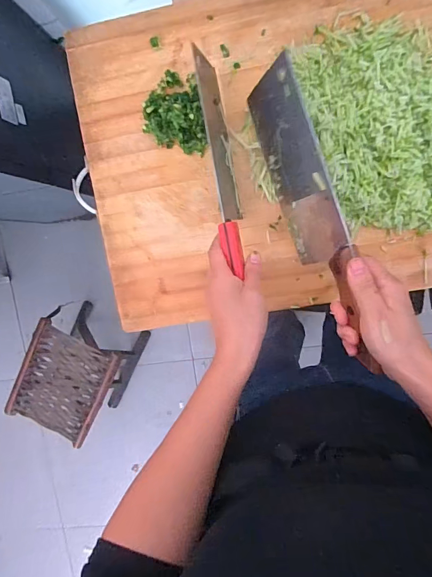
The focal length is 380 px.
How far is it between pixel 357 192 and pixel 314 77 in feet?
0.43

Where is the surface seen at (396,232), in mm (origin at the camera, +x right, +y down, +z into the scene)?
(210, -65, 441)

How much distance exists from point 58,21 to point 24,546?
6.333 feet

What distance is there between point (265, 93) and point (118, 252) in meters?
0.25

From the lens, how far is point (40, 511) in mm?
1650

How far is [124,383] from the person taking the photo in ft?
4.41

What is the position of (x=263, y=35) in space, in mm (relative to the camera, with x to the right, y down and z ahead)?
(53, -282, 423)

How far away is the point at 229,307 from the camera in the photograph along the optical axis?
36.3cm

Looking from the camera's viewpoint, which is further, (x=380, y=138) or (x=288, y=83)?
(x=380, y=138)

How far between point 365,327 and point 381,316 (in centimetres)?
1.8

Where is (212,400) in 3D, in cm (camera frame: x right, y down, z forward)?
(-0.3, 10.3, 34.9)

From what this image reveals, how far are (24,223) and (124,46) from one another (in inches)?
41.46

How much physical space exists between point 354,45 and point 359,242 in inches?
8.28

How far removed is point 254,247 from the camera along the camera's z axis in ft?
1.50

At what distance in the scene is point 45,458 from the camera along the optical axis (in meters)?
1.64

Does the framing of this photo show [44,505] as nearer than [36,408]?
No

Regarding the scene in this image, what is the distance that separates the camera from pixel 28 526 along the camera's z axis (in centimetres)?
163.6

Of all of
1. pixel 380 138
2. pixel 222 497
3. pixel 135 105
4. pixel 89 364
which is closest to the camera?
pixel 222 497

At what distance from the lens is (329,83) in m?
0.41

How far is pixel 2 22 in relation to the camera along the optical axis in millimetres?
625

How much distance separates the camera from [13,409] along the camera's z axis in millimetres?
1061

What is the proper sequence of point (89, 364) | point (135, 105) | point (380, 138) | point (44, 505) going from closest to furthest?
point (380, 138), point (135, 105), point (89, 364), point (44, 505)
